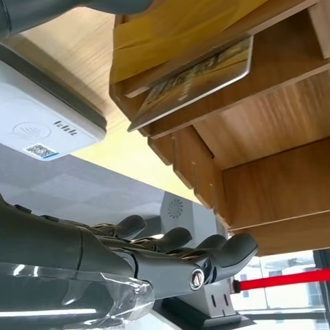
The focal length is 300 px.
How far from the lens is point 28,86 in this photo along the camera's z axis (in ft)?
0.703

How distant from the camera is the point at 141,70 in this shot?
0.508 feet

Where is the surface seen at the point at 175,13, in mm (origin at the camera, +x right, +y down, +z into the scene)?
(6, -77, 150)

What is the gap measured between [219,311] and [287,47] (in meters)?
1.268

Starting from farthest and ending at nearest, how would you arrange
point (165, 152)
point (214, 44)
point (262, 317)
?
point (262, 317) → point (165, 152) → point (214, 44)

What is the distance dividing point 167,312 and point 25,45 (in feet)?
3.944

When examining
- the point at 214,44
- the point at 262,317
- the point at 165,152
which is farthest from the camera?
the point at 262,317

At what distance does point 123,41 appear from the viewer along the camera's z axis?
16.4 cm

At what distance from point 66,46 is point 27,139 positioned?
9.8cm

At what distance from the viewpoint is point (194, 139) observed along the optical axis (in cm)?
22.4

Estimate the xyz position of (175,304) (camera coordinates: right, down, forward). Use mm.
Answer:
(46, 591, 1243)

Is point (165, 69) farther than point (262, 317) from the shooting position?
No

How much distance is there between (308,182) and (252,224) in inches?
1.95

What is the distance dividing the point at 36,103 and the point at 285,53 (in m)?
0.177

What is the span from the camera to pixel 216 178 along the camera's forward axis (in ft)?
0.775

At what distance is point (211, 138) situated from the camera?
0.739 feet

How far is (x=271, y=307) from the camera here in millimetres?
3671

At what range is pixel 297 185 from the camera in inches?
8.11

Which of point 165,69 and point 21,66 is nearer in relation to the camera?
point 165,69

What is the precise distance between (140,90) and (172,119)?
0.98 inches

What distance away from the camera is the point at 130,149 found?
0.358 m

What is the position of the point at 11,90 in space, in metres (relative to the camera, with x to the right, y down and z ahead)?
(-0.107, -0.052, 0.210)

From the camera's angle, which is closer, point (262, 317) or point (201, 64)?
point (201, 64)
